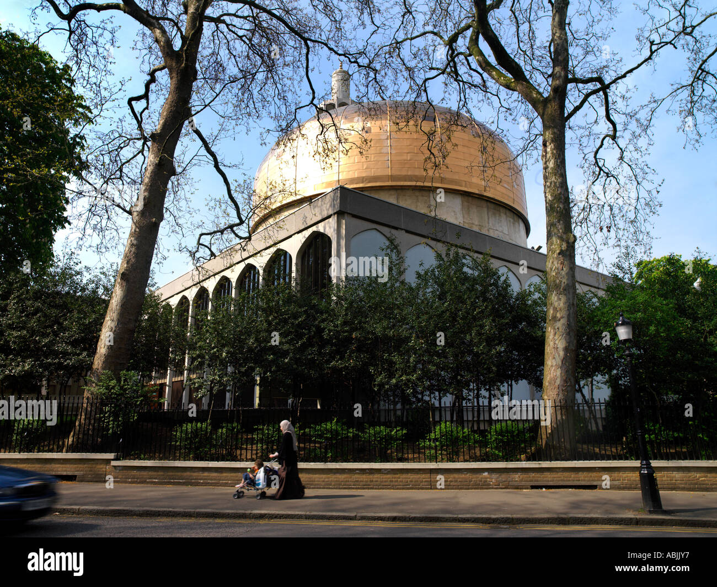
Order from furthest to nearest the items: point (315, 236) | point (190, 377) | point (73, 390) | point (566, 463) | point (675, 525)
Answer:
1. point (73, 390)
2. point (315, 236)
3. point (190, 377)
4. point (566, 463)
5. point (675, 525)

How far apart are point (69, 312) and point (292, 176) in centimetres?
1445

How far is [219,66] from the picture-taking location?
58.0ft

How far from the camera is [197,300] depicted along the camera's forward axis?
35094 mm

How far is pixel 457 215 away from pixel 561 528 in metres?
22.5

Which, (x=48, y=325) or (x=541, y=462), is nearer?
(x=541, y=462)

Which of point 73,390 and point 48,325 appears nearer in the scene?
point 48,325

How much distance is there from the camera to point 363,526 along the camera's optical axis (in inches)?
299

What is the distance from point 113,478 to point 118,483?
0.53 ft

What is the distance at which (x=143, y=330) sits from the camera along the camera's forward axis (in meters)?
22.3

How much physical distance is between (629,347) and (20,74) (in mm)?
22099

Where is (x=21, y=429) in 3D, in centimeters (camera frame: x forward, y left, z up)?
(1346, 907, -366)

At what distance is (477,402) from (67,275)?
17548 millimetres

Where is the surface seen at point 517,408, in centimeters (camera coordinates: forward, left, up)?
(1344, -427, -309)

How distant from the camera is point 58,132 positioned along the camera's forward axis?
16.1m

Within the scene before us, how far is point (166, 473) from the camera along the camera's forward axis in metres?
12.1

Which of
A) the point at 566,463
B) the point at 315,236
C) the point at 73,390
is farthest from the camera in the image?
the point at 73,390

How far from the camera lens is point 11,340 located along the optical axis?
60.6 feet

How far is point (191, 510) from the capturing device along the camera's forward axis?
27.5 ft

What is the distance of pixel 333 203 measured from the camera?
2220cm

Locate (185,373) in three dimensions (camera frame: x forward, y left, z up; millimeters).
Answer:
(32594, 11289, -5241)
